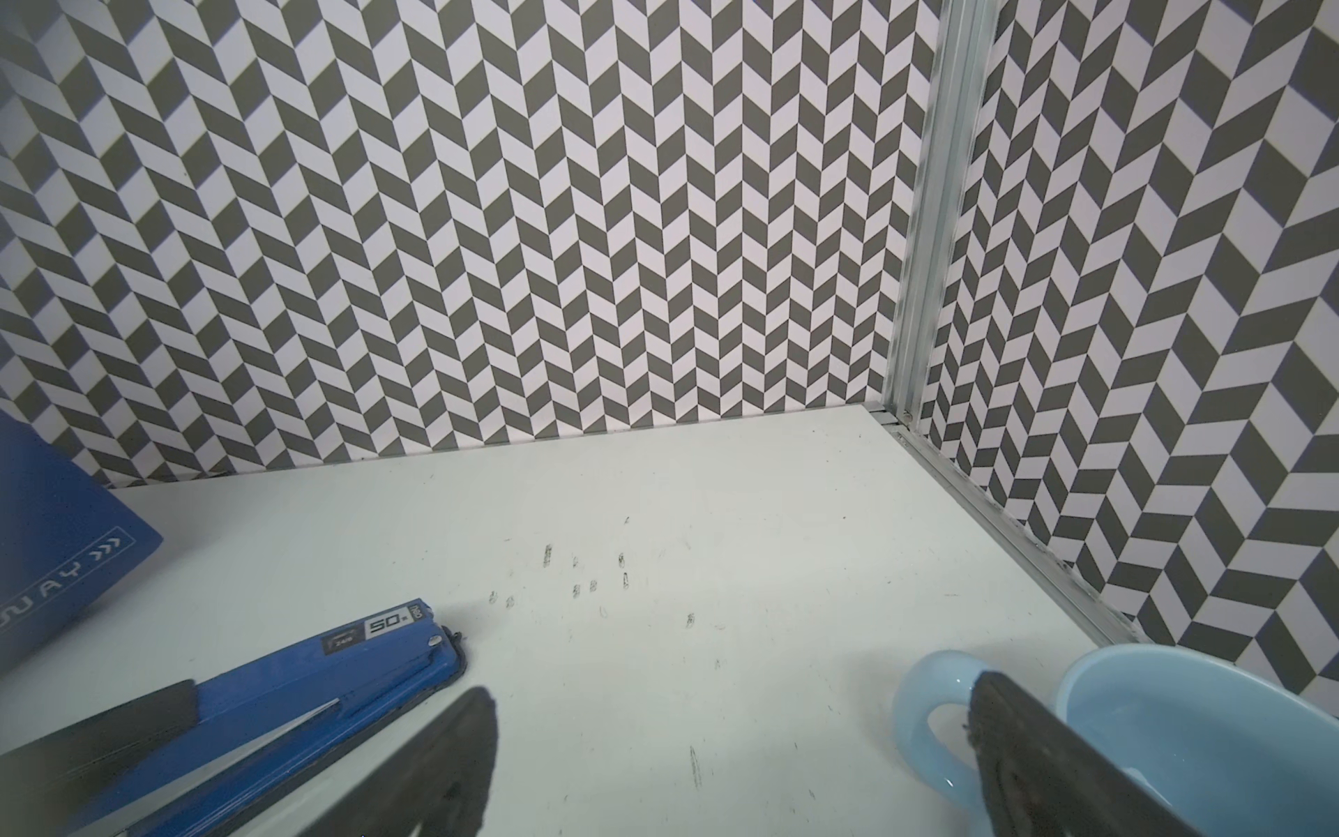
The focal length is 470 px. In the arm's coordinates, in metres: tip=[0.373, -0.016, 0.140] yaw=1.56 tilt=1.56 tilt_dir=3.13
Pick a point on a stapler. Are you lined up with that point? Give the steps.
Stapler: at (174, 765)
Where the gripper would land if lowered straight down: below the picture
Error right in the picture ≈ -0.206 m
Error up in the picture ≈ 0.042 m
Picture right, in the arm's axes = (cos(yaw), sin(yaw)) = (cos(1.56), sin(1.56)) = (0.011, 1.000)
Picture up, in the arm's axes = (-sin(yaw), cos(yaw)) = (-1.000, 0.011)
Move = error right · picture right + error up · picture up = -0.206 · (0.011, 1.000) + 0.042 · (-1.000, 0.011) = (-0.044, -0.206) m
Target = tip + move = (0.373, -0.016) + (-0.044, -0.206) = (0.329, -0.222) m
Length of the move = √((-0.044)² + (-0.206)²) = 0.211 m
Lined up (within 0.02 m)? 0.211 ≥ 0.02, so no
